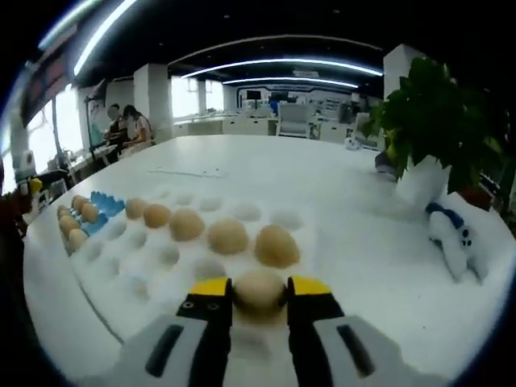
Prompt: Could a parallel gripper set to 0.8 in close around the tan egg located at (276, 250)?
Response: no

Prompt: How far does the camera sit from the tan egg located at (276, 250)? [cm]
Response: Looks like 13.8 cm.

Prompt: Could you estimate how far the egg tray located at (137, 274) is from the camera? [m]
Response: It's 0.118 m away.

